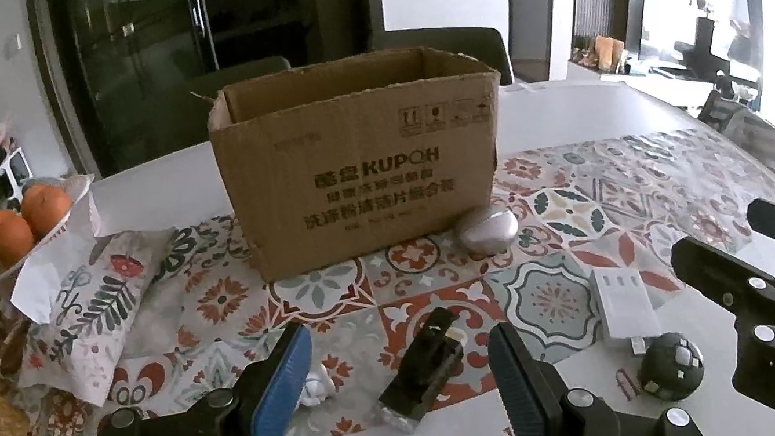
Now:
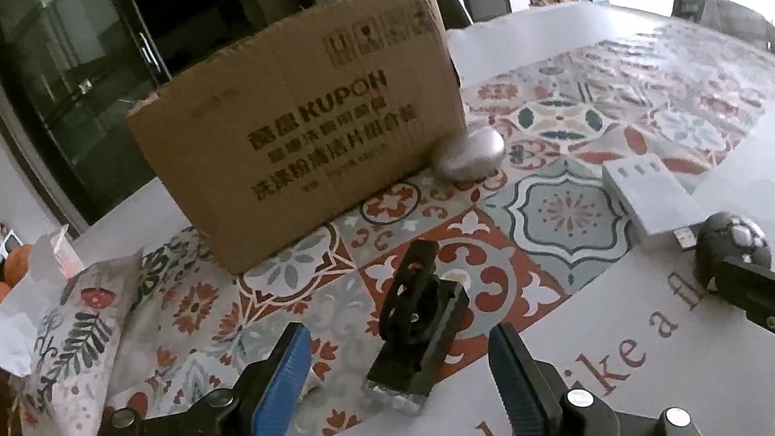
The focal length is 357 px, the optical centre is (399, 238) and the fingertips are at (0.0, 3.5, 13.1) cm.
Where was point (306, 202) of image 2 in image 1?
[345, 238]
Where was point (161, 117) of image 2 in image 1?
[243, 141]
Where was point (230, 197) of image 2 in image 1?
[284, 220]
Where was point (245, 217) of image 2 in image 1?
[292, 239]
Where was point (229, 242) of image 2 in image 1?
[273, 257]
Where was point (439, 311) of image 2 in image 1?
[442, 362]
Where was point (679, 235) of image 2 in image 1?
[634, 343]
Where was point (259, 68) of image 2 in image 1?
[341, 123]
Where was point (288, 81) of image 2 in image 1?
[361, 139]
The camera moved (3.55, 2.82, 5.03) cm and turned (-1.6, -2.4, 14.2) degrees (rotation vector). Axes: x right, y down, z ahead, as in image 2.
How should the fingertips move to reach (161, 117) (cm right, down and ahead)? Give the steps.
Match in image 1: (243, 141)
Lens distortion: too large to triangulate
Estimated depth ≈ 17.5 cm
Right of the camera ≈ -14.7 cm
Down from the camera ≈ -7.5 cm
Offset = (right, down, depth) - fingertips = (-14.7, -7.5, 17.5) - (0.0, 3.5, 13.1) = (-14.7, -11.0, 4.4) cm
Is that point where the fingertips would close? no
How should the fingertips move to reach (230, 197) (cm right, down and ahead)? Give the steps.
Match in image 1: (284, 220)
Lens distortion: too large to triangulate
Estimated depth ≈ 22.6 cm
Right of the camera ≈ -11.7 cm
Down from the camera ≈ -2.9 cm
Offset = (right, down, depth) - fingertips = (-11.7, -2.9, 22.6) - (0.0, 3.5, 13.1) = (-11.7, -6.4, 9.5) cm
Is that point where the fingertips would close? no
